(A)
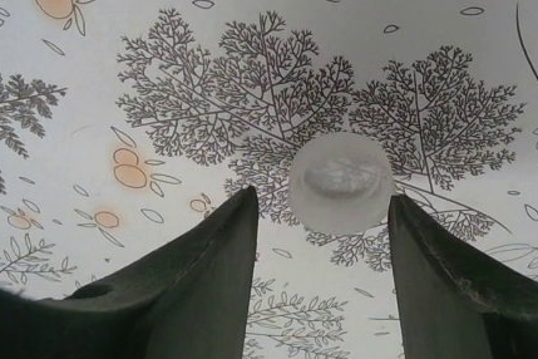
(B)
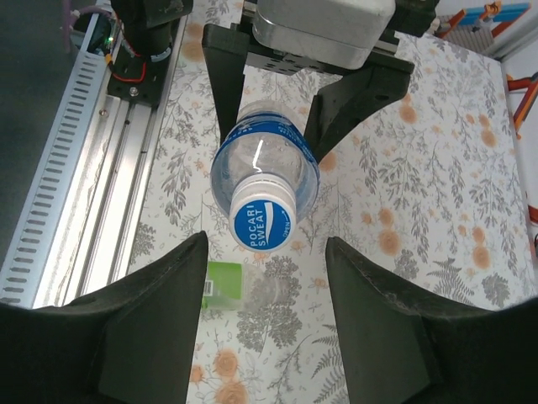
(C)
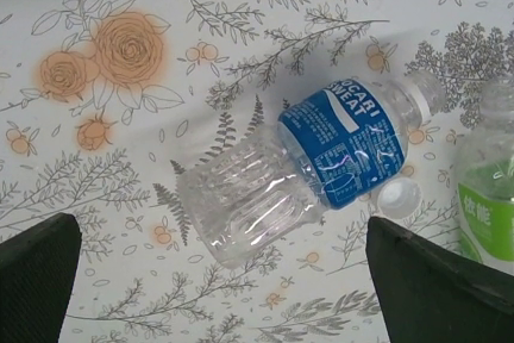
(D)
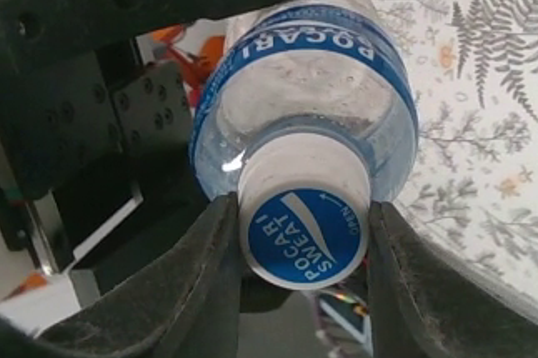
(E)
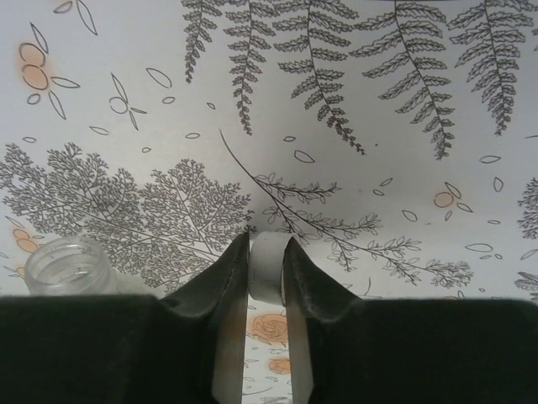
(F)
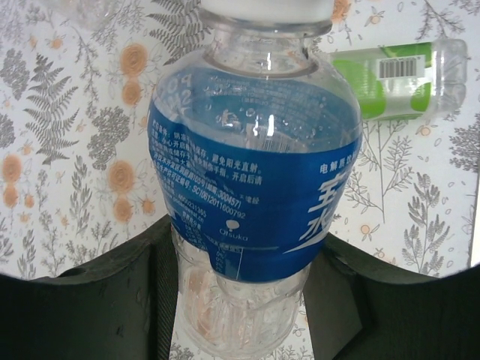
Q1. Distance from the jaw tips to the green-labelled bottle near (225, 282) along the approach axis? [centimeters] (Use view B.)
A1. approximately 9.2 cm

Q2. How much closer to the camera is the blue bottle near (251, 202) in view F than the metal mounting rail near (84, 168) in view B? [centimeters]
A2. 35.1 cm

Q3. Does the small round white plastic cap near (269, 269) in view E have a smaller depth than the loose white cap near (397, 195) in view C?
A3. yes

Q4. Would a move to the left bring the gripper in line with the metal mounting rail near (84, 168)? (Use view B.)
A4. yes

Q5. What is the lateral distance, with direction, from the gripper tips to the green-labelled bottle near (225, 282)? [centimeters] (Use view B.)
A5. left: 5.0 cm

